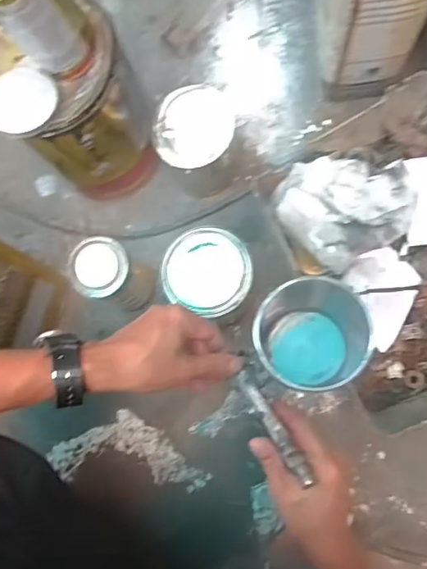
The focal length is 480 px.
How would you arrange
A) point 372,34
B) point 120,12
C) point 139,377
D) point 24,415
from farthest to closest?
point 120,12, point 24,415, point 372,34, point 139,377

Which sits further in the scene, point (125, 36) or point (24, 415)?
point (125, 36)

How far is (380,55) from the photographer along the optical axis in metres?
0.61

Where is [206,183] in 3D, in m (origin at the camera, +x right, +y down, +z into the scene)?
(-0.011, -0.138, 0.716)

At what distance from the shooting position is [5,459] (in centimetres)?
38.0

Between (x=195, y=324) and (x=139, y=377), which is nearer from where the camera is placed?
(x=139, y=377)

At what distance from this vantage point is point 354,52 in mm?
609

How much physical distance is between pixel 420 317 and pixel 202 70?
18.28 inches

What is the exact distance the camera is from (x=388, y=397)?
2.048ft

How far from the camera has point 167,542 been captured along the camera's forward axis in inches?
24.06

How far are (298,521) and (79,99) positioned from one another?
1.561 feet

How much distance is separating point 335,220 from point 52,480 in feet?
1.37

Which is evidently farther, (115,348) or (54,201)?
(54,201)

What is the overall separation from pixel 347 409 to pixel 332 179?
288 millimetres

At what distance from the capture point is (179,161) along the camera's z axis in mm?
606

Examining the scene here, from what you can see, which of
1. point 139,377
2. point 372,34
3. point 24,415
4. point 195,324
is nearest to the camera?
point 139,377

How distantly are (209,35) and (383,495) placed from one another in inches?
27.05

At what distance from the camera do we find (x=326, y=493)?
1.330 feet

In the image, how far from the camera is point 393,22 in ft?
1.83

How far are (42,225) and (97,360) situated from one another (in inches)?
17.40

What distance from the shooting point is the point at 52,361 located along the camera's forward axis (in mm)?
356

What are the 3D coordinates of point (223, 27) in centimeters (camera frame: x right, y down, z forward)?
(1.2, -36.1, 75.5)

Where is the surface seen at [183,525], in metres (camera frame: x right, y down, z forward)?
(-0.042, 0.332, 0.623)
